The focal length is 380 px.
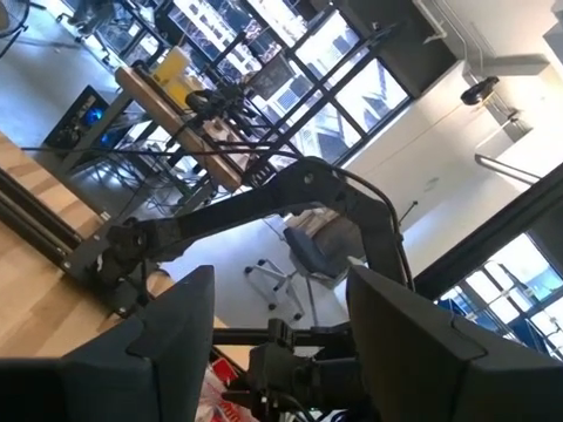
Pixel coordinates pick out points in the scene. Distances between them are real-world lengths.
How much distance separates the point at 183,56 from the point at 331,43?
8.525 feet

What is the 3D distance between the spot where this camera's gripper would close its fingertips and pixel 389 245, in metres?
0.358

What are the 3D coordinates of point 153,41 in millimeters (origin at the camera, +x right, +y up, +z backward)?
(-1309, 1725, -3772)

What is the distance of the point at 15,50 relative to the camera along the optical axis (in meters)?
2.859

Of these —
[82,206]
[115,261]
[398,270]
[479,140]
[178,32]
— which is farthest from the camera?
[479,140]

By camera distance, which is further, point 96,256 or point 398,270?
point 96,256

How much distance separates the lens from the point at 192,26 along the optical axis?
12.268ft

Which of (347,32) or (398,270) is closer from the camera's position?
(398,270)

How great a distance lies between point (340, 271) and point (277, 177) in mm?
2928

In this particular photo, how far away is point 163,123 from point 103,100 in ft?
2.592

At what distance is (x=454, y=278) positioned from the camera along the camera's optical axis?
22.82 inches

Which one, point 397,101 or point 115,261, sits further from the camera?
point 397,101

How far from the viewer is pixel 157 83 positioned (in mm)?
1867

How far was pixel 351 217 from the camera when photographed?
0.455m

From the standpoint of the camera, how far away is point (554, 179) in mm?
546

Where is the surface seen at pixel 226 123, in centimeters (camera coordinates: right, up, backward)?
(-35.3, 55.9, -242.0)

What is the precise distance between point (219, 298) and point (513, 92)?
3.608 meters

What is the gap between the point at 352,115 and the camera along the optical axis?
4.450m

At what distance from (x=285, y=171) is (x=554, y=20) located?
3627 mm

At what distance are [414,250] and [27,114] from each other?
3.954 meters

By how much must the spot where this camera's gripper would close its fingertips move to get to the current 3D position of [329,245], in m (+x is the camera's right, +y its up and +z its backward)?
(0.414, -0.289, -3.323)

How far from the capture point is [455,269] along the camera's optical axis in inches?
22.75

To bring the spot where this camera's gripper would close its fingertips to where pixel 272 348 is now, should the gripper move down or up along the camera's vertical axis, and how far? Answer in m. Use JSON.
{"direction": "down", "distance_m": 0.146}

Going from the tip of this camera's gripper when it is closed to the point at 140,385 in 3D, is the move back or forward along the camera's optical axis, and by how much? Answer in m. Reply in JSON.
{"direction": "back", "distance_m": 0.061}

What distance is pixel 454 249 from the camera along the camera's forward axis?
58.0 cm

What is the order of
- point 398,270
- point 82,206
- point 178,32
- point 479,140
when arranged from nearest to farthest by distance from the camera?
point 398,270 < point 82,206 < point 178,32 < point 479,140

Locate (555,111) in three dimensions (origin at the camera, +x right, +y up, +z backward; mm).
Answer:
(2567, 932, -3758)
